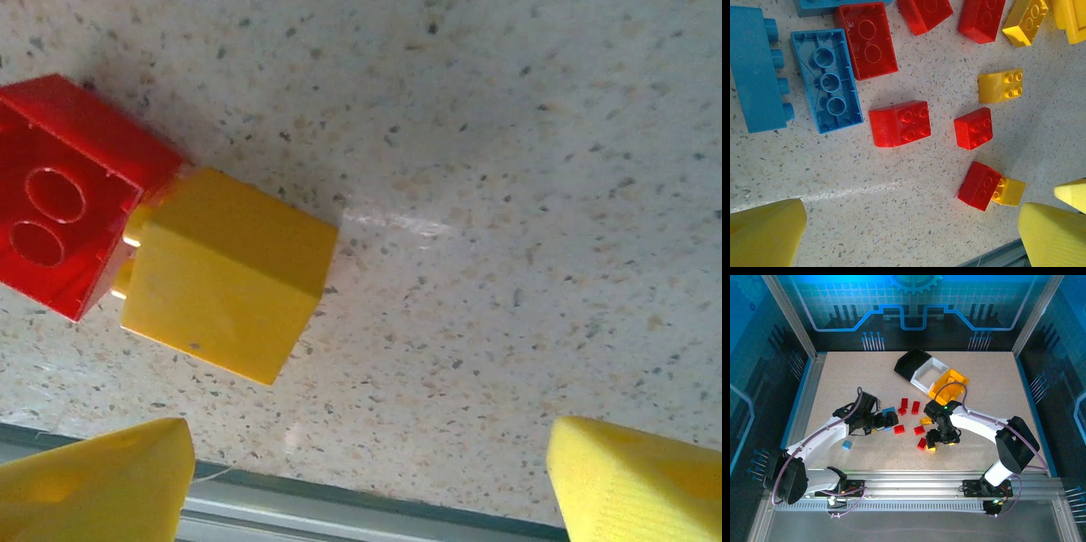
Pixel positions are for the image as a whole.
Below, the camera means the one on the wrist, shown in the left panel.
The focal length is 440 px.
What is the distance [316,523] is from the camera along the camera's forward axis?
202mm

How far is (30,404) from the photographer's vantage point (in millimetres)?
170

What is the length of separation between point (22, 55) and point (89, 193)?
0.039 m

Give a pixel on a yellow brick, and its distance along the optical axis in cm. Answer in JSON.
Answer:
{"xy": [226, 288], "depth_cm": 9.3}

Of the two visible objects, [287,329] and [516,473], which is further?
[516,473]

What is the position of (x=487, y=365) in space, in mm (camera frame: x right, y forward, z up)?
(40, 141, -29)

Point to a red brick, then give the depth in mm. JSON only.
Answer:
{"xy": [68, 193], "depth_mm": 96}

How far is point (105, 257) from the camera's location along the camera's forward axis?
0.102m

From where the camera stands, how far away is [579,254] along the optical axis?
118mm

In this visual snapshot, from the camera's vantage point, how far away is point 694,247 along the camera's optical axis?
11.4cm

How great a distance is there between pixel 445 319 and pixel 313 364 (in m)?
0.046

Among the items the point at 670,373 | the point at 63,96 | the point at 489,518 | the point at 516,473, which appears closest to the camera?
the point at 63,96

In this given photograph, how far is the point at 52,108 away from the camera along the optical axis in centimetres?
9.0

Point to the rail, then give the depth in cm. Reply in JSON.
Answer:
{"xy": [361, 517], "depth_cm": 20.0}

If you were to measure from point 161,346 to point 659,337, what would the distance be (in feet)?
0.515

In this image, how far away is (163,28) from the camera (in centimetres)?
9.6

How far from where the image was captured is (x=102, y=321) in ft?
0.471

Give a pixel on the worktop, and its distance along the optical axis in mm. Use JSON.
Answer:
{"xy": [542, 170], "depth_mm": 106}

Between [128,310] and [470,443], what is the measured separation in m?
0.124

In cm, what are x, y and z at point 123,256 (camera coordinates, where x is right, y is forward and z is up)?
(-6.0, 11.0, 0.5)

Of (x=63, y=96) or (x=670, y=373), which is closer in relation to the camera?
(x=63, y=96)
